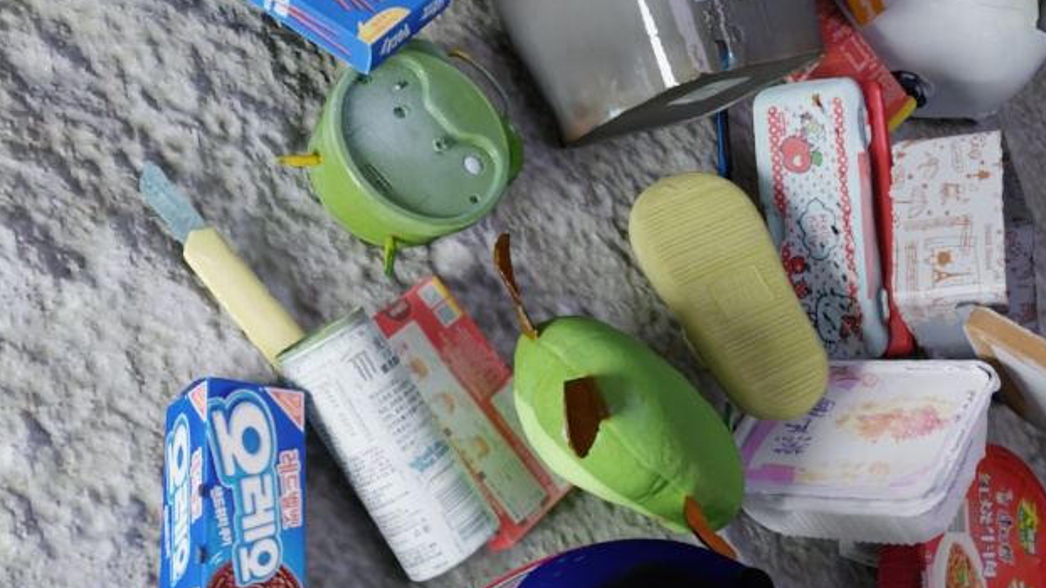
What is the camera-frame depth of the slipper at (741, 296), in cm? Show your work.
Edges: (661, 178), (808, 411)
Actual span parallel to the image plane ≈ 18.3 cm
Span in pixels = √((808 - 661)² + (411 - 178)²) = 275 px
Focal length ≈ 1540 px
Distance from the camera = focal length × actual span / span in pixels = 1540 × 18.3 / 275 = 102.5 cm
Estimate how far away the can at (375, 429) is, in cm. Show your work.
Edges: (318, 329), (461, 561)
Actual span parallel to the image plane ≈ 14.9 cm
Span in pixels = √((461 - 318)² + (561 - 329)²) = 273 px
Distance from the camera = focal length × actual span / span in pixels = 1540 × 14.9 / 273 = 84.1 cm
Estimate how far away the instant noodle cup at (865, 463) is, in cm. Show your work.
Edges: (736, 443), (986, 443)
Actual span parallel to the image plane ≈ 16.3 cm
Span in pixels = 986 - 736 = 250 px
Distance from the camera = focal length × actual span / span in pixels = 1540 × 16.3 / 250 = 100.4 cm
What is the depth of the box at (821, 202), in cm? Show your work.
Edges: (812, 80), (844, 360)
Actual span parallel to the image plane ≈ 20.2 cm
Span in pixels = √((844 - 812)² + (360 - 80)²) = 282 px
Distance from the camera = focal length × actual span / span in pixels = 1540 × 20.2 / 282 = 110.3 cm
